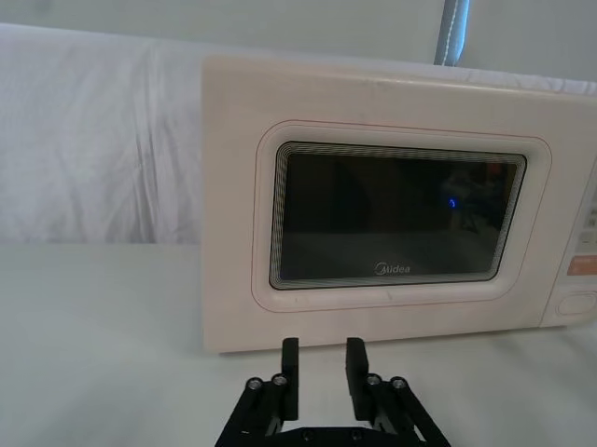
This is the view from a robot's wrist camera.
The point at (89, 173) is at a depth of 58 centimeters.
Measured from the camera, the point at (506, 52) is 89 centimeters away.
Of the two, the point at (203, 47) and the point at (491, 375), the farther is the point at (203, 47).
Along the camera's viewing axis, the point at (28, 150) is 56 centimeters out.
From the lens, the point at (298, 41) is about 82 centimeters away.
